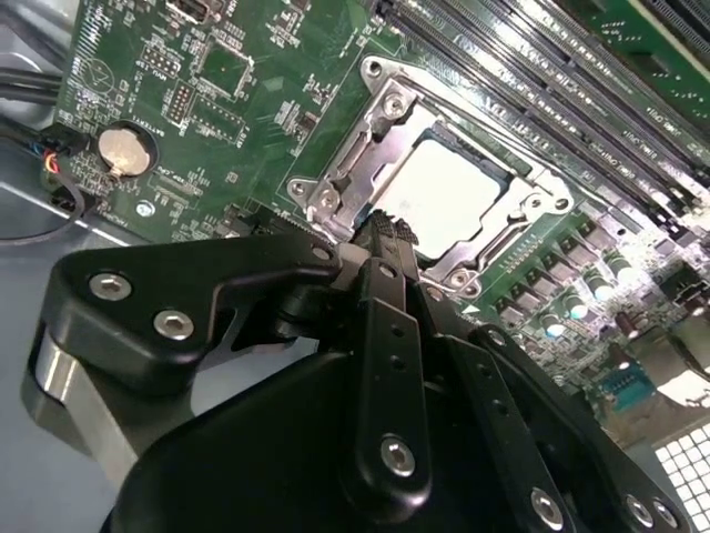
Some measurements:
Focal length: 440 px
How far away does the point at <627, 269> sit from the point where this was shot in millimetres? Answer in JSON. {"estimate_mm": 189}
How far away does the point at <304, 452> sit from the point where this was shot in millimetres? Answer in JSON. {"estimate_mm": 65}
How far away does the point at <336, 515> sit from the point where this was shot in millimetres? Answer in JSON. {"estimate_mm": 58}
